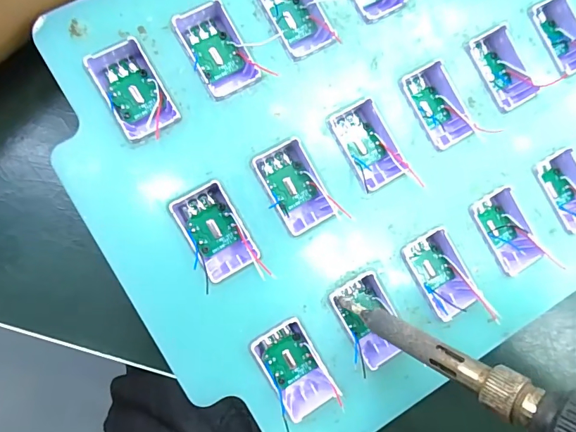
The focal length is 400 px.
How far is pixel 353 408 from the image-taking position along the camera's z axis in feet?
0.468

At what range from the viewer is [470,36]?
0.157 metres

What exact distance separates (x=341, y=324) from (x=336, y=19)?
11.2 cm

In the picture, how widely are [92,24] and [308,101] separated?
7.7 centimetres

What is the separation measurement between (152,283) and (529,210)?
0.144 meters

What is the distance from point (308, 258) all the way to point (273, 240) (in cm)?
1.4

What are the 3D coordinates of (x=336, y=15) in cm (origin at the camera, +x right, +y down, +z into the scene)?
(1.8, -7.5, 14.9)

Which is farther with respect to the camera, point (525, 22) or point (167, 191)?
point (525, 22)

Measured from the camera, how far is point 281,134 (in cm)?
14.3

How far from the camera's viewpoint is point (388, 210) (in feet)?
0.487

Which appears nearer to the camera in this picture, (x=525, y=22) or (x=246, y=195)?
(x=246, y=195)

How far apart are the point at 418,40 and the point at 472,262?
0.286ft

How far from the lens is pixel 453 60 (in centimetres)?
15.5

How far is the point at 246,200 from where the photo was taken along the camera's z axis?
14.0 centimetres

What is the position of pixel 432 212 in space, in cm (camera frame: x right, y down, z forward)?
(5.4, -0.1, 15.0)

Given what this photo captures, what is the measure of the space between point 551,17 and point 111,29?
0.583 feet

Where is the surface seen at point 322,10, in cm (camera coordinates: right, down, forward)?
(1.3, -7.6, 14.8)

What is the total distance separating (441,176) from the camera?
153 mm

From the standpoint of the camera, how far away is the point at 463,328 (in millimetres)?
151

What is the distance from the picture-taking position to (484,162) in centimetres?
15.5
